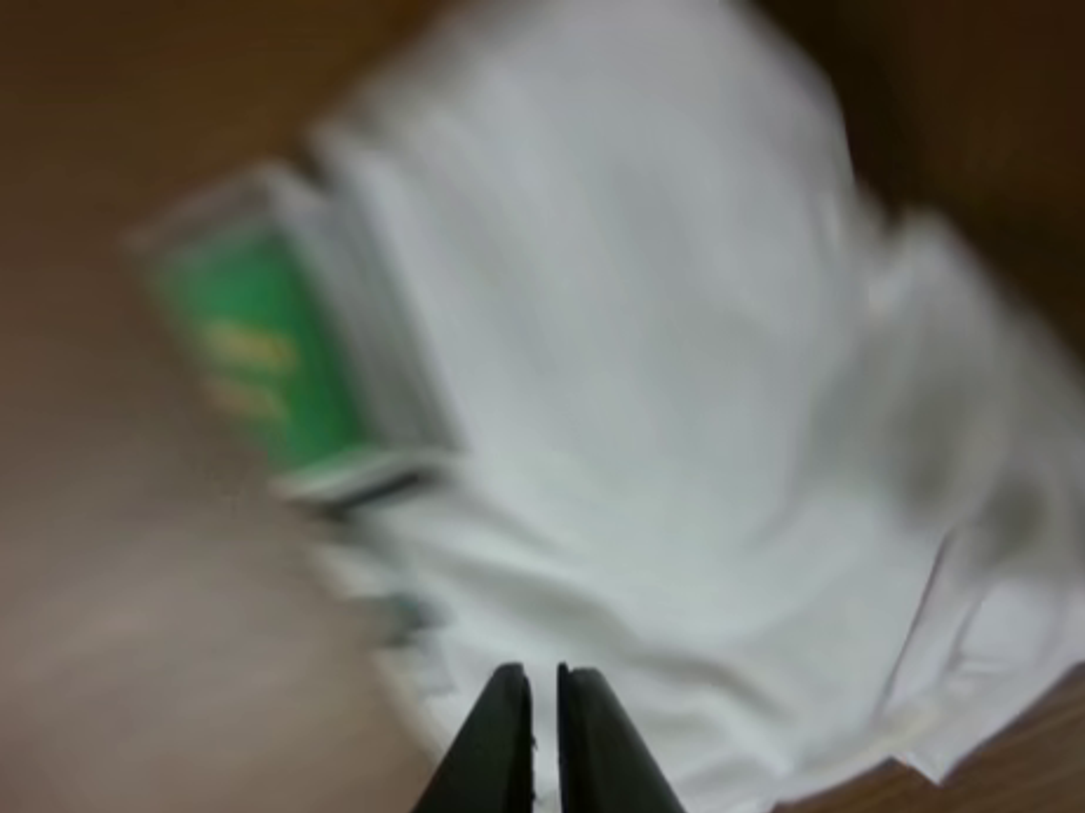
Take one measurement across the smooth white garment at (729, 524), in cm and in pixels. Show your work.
Actual span ≈ 21.1 cm
Endpoints: (362, 101), (944, 772)
Apparent span = √((944 - 362)² + (772 - 101)²) = 888 px
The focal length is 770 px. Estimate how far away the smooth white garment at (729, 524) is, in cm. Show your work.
Depth = focal length × actual span / apparent span = 770 × 21.1 / 888 = 18.3 cm
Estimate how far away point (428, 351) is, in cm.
18.1
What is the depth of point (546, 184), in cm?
17.1
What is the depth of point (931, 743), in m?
0.176
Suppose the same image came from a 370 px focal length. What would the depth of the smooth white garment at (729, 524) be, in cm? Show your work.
Depth = focal length × actual span / apparent span = 370 × 21.1 / 888 = 8.8 cm
